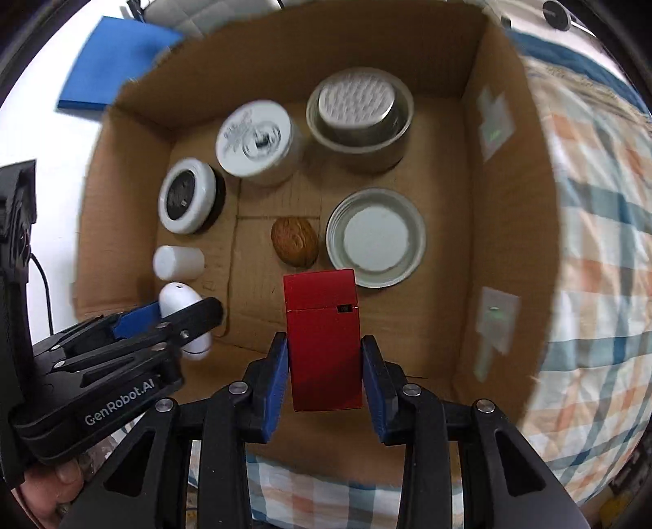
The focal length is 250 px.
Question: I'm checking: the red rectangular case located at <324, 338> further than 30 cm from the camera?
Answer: No.

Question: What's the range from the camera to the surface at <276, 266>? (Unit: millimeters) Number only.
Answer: 205

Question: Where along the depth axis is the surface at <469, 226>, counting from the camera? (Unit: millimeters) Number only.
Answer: 160

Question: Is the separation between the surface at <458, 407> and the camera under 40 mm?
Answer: No.

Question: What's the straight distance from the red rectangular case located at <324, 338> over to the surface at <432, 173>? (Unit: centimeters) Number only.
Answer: 14.3

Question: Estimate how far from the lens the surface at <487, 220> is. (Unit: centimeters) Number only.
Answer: 13.2

